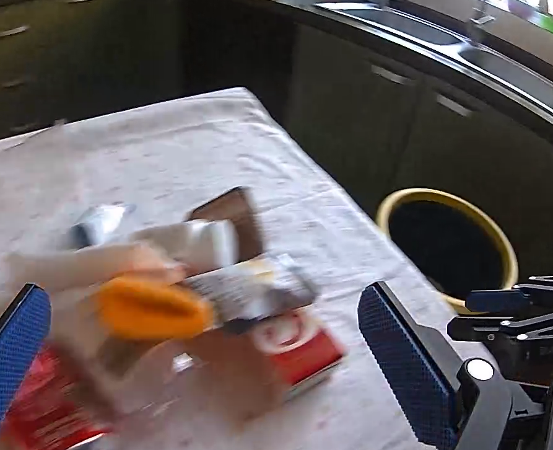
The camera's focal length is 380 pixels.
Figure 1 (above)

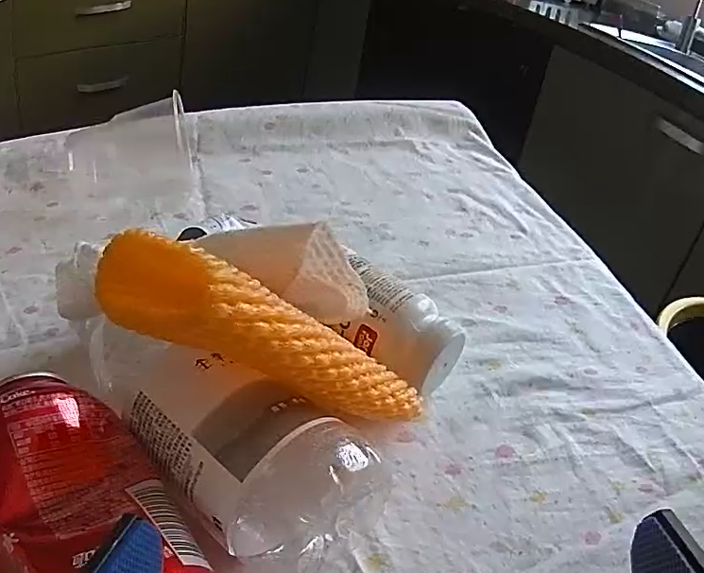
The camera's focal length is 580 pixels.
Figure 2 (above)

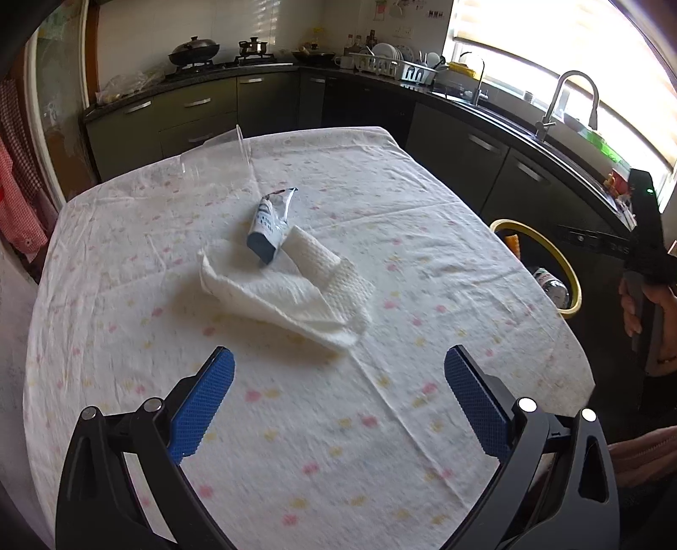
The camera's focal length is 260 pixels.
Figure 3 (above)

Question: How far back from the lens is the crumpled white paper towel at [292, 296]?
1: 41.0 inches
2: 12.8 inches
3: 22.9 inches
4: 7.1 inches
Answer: 4

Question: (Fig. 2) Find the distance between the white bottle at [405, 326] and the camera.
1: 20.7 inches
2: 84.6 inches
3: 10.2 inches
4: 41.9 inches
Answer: 3

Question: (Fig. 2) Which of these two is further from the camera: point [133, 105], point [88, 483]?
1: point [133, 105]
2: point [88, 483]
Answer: 1

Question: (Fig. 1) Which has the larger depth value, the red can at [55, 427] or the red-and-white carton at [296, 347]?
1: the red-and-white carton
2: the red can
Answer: 1

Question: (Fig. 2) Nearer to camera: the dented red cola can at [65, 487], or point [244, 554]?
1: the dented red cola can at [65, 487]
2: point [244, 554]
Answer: 1

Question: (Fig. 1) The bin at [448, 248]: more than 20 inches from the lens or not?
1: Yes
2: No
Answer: 1

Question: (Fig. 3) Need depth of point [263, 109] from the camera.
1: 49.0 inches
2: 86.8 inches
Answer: 1

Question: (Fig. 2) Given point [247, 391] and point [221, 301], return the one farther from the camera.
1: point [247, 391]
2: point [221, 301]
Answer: 1

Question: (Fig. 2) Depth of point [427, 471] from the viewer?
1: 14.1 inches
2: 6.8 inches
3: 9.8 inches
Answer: 3

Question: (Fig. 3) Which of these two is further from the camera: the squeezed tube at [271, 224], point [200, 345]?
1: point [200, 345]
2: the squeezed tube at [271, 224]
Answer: 2

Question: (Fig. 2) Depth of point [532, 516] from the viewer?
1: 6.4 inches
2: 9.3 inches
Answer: 2

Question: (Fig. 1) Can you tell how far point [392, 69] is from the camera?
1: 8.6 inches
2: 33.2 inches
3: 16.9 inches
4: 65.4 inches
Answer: 2

